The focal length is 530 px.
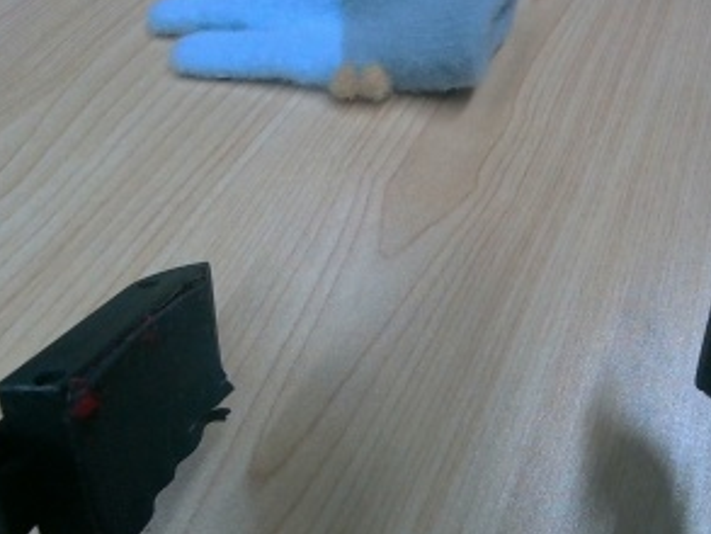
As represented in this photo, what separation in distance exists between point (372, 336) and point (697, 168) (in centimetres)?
10.4

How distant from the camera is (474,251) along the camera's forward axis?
132mm

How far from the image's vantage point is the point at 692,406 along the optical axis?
10.4 centimetres

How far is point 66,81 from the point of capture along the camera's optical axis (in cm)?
18.9

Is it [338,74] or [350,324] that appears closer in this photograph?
[350,324]

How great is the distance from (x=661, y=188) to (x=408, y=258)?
0.073 m

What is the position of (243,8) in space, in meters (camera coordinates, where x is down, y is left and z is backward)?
(-0.089, 0.038, -0.186)

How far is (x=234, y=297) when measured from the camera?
132 millimetres

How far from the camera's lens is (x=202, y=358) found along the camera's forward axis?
8.6 centimetres

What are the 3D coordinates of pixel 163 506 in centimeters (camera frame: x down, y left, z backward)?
(4.7, 3.7, -10.6)

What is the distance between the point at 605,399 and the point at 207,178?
0.120 meters

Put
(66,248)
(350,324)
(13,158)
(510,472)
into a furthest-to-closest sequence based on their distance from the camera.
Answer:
(13,158)
(66,248)
(350,324)
(510,472)

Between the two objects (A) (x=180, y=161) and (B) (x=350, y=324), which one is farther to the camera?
(A) (x=180, y=161)

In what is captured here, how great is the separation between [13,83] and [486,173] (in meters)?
0.163

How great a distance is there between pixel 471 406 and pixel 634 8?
6.54 inches

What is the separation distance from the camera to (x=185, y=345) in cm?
8.1

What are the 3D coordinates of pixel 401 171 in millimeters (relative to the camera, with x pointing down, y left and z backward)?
(-27, -13, -150)

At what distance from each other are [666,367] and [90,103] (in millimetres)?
186

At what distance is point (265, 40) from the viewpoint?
176 millimetres

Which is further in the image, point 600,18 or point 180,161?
point 600,18

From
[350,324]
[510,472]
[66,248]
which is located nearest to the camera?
[510,472]

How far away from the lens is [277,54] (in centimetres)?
17.2

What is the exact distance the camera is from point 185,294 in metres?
0.081
